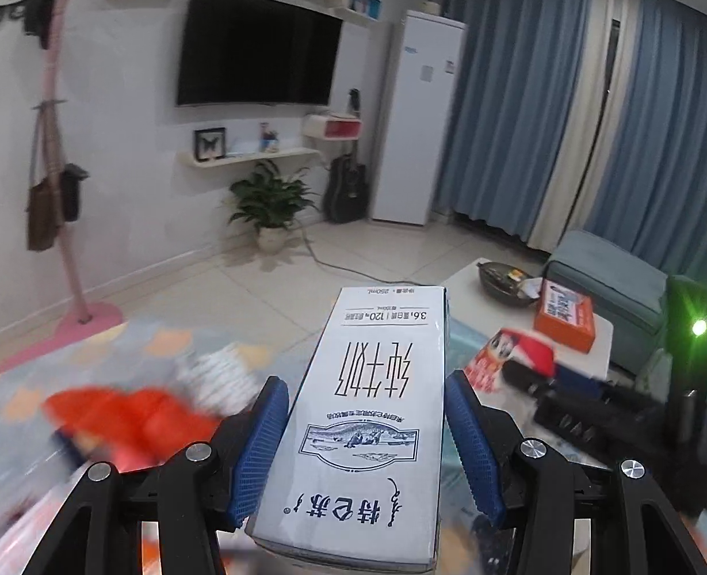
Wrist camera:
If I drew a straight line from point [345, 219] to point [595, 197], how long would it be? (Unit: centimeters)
~195.2 centimeters
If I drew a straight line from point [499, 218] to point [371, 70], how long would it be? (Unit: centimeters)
~155.1 centimeters
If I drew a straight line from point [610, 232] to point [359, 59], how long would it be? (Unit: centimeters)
~226.8 centimeters
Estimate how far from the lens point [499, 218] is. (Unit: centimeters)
Around 267.7 centimeters.
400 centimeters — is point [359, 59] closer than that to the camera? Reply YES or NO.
YES
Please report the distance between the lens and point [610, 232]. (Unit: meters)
2.148 meters.
